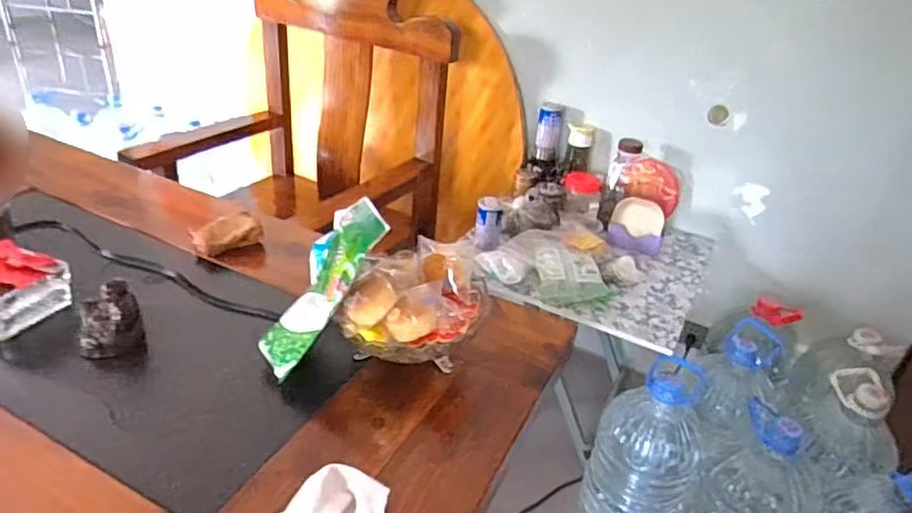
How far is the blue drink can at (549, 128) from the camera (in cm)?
173.7
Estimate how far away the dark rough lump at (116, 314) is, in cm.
87.6
